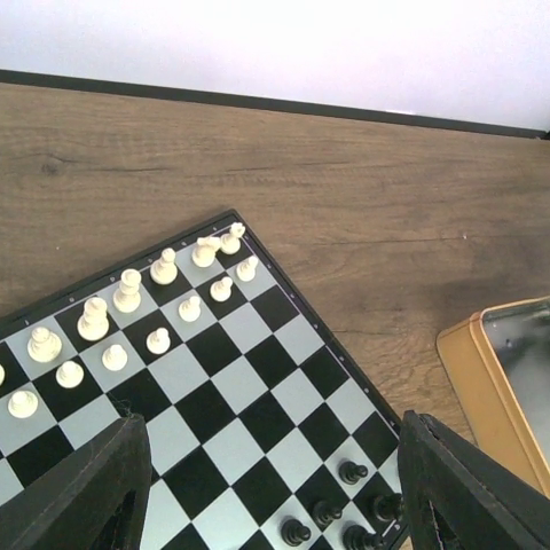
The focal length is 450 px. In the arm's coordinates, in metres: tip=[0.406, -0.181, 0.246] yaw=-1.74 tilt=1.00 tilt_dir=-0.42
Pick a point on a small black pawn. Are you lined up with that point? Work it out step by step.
Small black pawn: pixel (297, 529)
Where the gripper would land, going straight down: (144, 505)
Offset right in the picture ≈ 0.092 m
Offset up in the picture ≈ -0.015 m
Picture right, in the arm's axes = (cos(yaw), sin(yaw)) = (cos(-1.74), sin(-1.74)) = (-0.168, -0.986)
Picture up, in the arm's axes = (-sin(yaw), cos(yaw)) = (0.986, -0.168)
Move = offset right × picture right + offset up × picture up = 0.092 × (-0.168, -0.986) + (-0.015) × (0.986, -0.168) = (-0.030, -0.088) m
Target = tip + move = (0.406, -0.181) + (-0.030, -0.088) = (0.376, -0.269) m
Distance to move = √((-0.030)² + (-0.088)²) = 0.093 m
Lined up (within 0.02 m)? 0.093 ≥ 0.02, so no
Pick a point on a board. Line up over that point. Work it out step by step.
Board: pixel (257, 403)
Where the gripper would land, going straight down: (144, 505)
Offset right in the picture ≈ 0.069 m
Offset up in the picture ≈ 0.066 m
Picture right, in the arm's axes = (cos(yaw), sin(yaw)) = (cos(-1.74), sin(-1.74)) = (-0.168, -0.986)
Picture up, in the arm's axes = (-sin(yaw), cos(yaw)) = (0.986, -0.168)
Move = offset right × picture right + offset up × picture up = 0.069 × (-0.168, -0.986) + 0.066 × (0.986, -0.168) = (0.053, -0.079) m
Target = tip + move = (0.406, -0.181) + (0.053, -0.079) = (0.459, -0.260) m
Distance to move = √(0.053² + (-0.079)²) = 0.095 m
Lined up already (within 0.02 m)? 0.095 ≥ 0.02, so no
